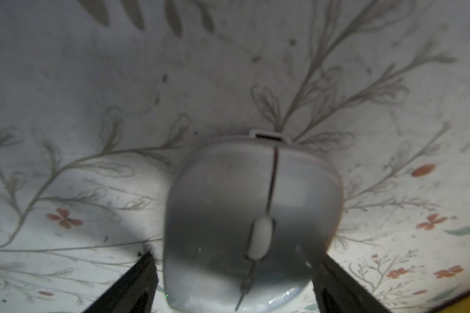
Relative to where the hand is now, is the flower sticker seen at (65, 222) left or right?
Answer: left
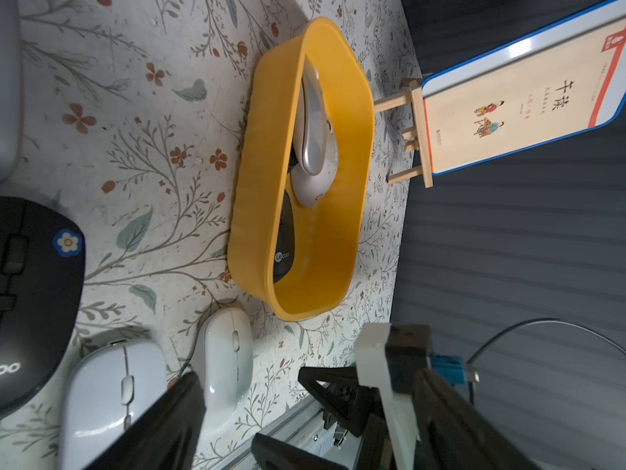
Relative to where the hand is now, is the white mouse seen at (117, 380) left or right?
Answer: left
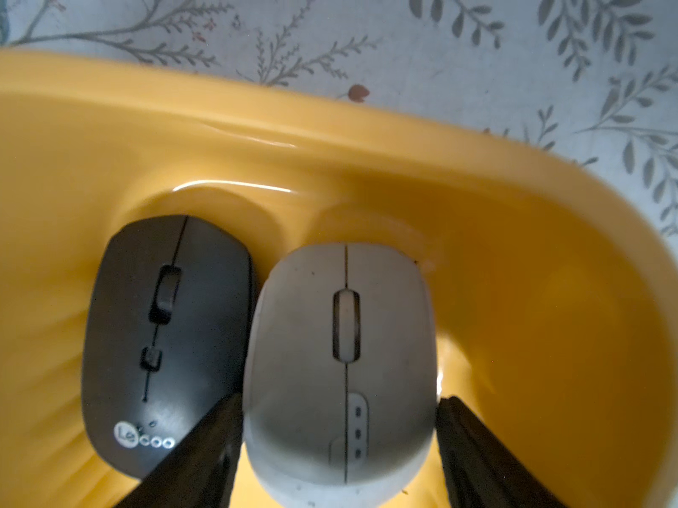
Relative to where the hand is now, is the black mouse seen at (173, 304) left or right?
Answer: left
